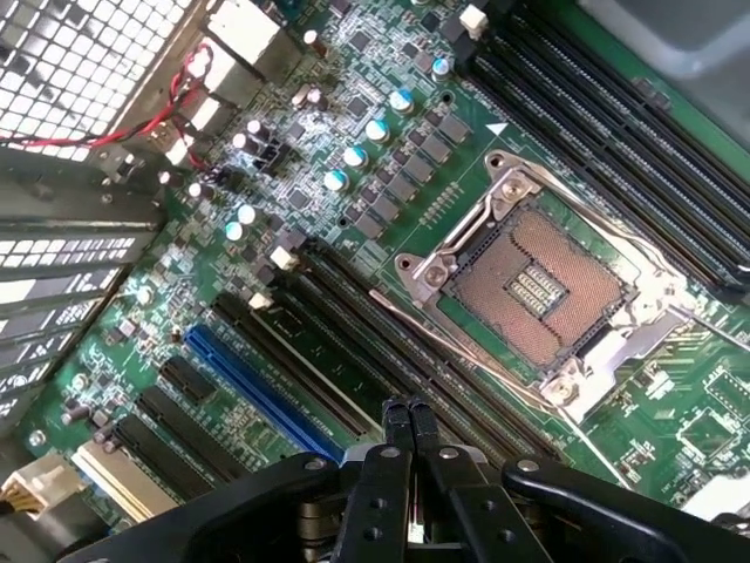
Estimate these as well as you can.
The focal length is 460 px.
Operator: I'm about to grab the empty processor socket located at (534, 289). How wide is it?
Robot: 62 mm.
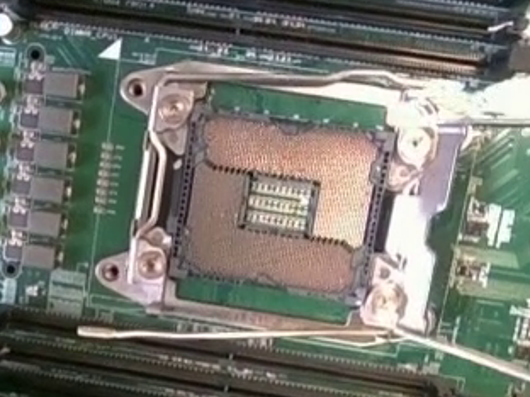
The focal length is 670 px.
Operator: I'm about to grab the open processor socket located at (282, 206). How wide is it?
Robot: 84 mm.
